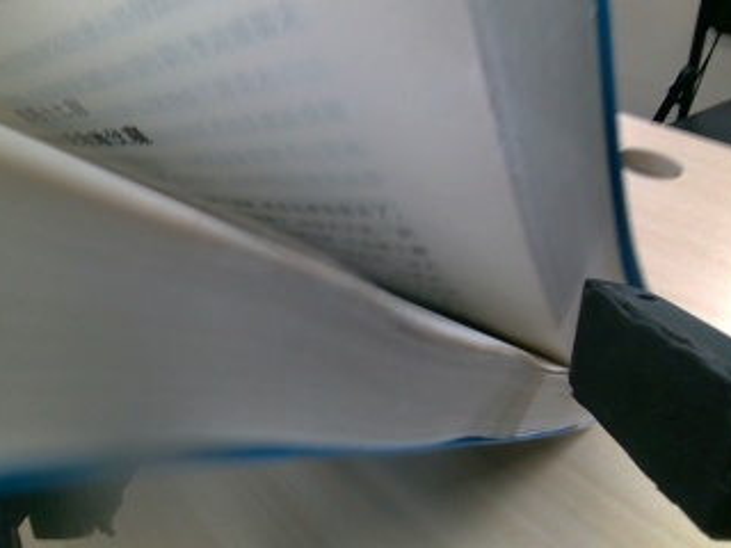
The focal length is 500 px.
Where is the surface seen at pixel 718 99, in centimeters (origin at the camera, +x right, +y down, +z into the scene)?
(95.8, -47.7, 141.4)

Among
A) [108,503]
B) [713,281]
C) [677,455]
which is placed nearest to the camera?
[677,455]

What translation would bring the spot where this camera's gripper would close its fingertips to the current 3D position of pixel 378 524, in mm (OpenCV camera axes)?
(4, 82, 64)

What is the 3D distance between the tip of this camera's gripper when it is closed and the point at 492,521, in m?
0.116

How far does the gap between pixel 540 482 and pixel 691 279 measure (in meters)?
0.174

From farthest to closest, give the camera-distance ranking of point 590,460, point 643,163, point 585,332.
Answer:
point 643,163 → point 590,460 → point 585,332

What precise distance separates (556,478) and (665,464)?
0.436ft

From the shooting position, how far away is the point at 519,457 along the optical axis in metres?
0.201

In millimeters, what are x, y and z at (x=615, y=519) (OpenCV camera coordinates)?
(90, 89, 185)

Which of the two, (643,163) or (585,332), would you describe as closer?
(585,332)

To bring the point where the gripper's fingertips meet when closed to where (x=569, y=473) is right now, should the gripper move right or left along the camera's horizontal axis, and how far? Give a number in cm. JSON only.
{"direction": "right", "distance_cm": 7.8}

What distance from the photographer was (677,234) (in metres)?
0.329

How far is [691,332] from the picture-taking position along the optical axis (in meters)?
0.077

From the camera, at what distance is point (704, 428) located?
69mm

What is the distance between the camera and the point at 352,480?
18.8 centimetres

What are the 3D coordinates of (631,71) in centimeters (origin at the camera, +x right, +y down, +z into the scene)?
(78.9, -60.3, 152.8)

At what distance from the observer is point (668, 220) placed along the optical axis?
0.340m

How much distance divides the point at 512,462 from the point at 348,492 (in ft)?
0.217

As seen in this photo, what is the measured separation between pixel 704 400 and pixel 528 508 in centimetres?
13.5

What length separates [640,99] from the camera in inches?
60.89

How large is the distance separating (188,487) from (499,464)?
0.119 m

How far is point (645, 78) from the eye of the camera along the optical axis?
1.510 metres

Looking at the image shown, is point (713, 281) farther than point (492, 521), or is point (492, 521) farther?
point (713, 281)

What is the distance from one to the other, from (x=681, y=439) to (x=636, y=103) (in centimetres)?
175.9

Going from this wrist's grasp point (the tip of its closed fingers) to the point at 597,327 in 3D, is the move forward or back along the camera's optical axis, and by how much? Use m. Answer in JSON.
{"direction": "back", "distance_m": 0.021}

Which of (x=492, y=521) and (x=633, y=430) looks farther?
(x=492, y=521)

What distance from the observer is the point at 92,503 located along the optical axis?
172 mm
